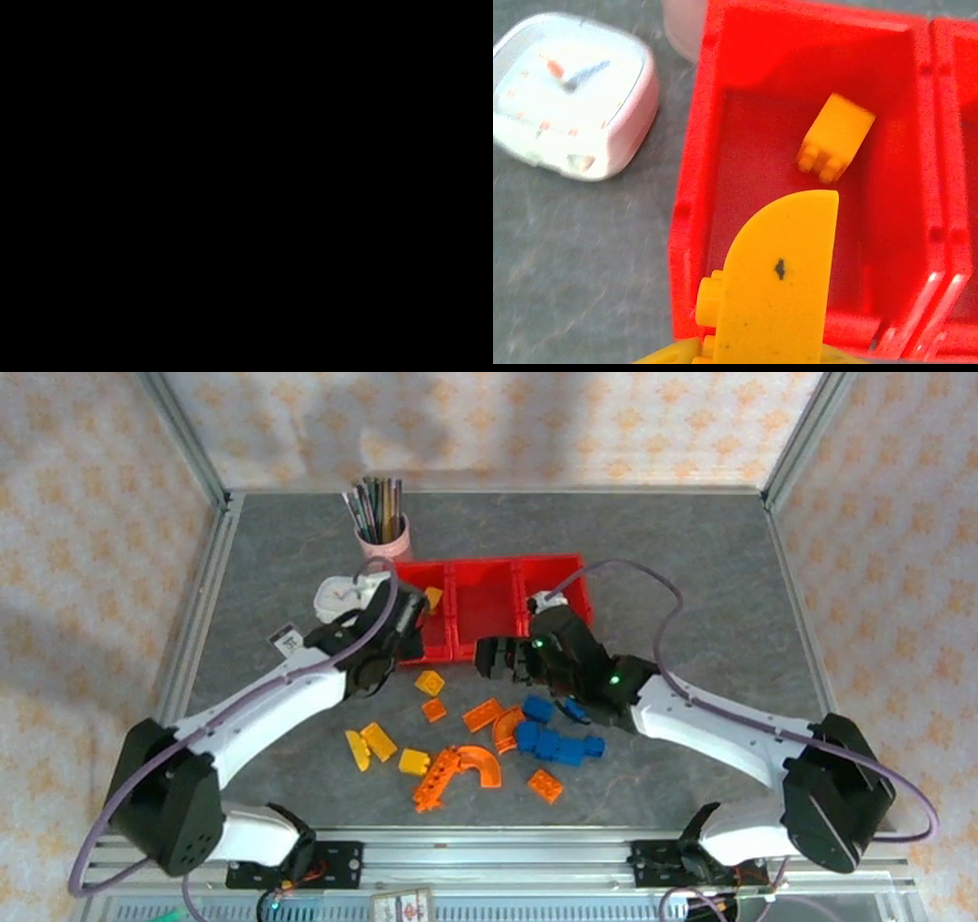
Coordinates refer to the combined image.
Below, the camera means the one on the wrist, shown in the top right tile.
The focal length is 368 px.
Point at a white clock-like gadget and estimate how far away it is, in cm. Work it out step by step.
Location: (562, 93)
Endpoints: (539, 165), (587, 19)
Span in the image = √((587 − 539)² + (165 − 19)²) = 154 px
Physical span ≈ 9.6 cm
Distance from the camera = focal length × physical span ÷ span in the image = 368 × 9.6 ÷ 154 = 22.9 cm
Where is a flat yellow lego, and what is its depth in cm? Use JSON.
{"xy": [776, 299], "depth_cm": 6.4}
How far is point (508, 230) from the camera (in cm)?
22.5
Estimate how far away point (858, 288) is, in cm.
22.8
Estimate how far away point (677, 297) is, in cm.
16.9
